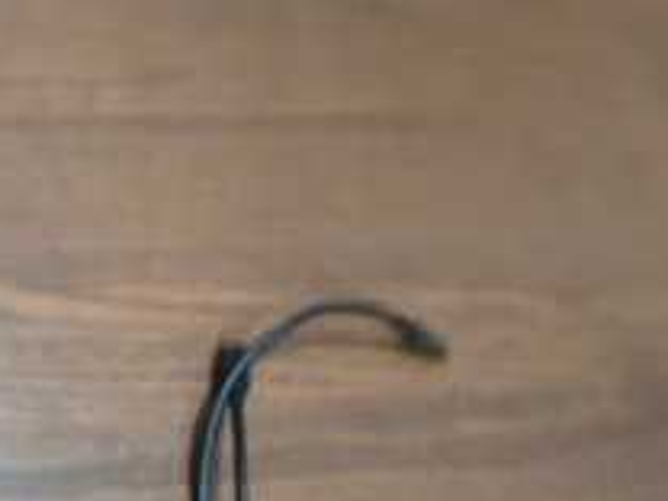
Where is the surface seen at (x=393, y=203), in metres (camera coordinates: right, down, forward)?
(0.028, -0.024, 0.532)

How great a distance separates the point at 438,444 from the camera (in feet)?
1.48

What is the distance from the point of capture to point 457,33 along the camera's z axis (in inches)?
26.52

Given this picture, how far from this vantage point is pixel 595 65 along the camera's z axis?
0.76 metres

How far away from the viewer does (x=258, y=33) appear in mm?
552

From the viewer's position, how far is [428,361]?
480 millimetres

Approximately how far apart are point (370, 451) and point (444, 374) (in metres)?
0.07

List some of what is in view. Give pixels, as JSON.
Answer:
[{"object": "cables", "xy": [229, 470]}]

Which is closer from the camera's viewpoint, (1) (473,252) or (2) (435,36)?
(1) (473,252)

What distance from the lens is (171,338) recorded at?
0.40m

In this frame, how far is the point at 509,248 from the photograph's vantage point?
1.860ft

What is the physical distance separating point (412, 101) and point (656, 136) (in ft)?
0.77

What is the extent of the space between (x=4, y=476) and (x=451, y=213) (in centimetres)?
29.4

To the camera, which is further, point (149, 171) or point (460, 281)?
point (460, 281)

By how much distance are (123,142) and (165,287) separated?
0.07 m

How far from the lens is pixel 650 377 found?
1.874ft

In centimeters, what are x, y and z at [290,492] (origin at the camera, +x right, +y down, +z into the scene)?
(-1.7, 9.1, 39.2)
